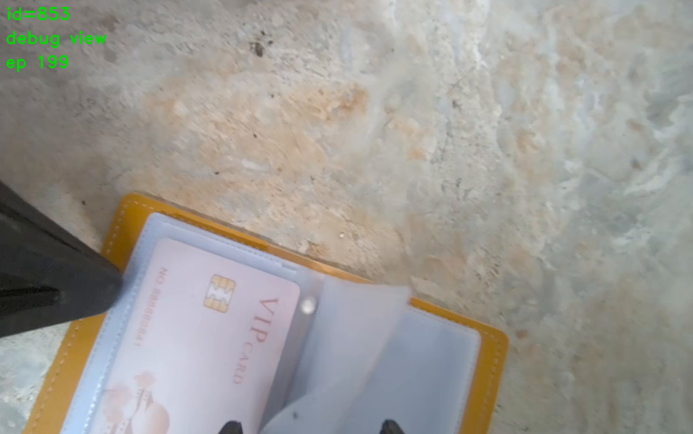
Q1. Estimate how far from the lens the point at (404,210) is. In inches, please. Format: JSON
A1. {"answer_in": 5.5}

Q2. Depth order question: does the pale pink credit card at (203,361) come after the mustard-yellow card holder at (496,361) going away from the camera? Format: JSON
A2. {"answer": false}

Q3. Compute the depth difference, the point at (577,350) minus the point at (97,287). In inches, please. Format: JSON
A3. {"answer_in": 2.1}

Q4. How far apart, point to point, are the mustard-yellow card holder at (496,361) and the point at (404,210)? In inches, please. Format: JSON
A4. {"answer_in": 2.7}

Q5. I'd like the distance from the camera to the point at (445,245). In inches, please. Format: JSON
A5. {"answer_in": 5.5}

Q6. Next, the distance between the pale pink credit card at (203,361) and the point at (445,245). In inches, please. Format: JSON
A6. {"answer_in": 4.2}

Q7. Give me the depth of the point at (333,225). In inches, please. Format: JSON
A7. {"answer_in": 5.1}

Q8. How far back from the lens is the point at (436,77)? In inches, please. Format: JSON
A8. {"answer_in": 6.1}

